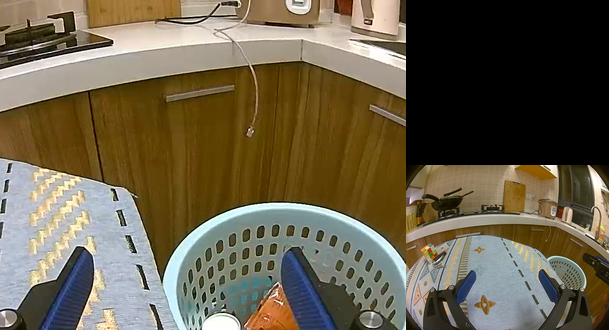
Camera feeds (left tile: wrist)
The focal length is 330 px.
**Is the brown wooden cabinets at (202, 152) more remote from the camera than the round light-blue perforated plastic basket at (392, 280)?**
Yes

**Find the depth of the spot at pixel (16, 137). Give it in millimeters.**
Around 456 millimeters

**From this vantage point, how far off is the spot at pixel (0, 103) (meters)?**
Around 0.41 meters

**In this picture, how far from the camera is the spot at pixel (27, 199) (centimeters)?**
Around 31 centimeters

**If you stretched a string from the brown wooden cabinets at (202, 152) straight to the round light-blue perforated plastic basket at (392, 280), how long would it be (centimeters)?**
Around 44 centimeters

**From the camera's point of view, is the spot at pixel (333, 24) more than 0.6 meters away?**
Yes

